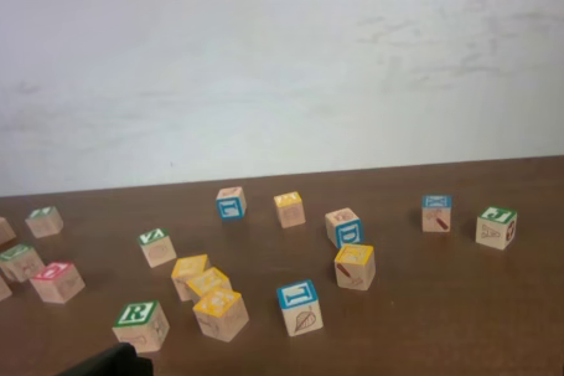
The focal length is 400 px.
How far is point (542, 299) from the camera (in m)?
0.344
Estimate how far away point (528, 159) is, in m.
0.598
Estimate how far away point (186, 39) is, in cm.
56.3
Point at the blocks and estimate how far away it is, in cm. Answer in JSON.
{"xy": [222, 314], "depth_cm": 33.1}
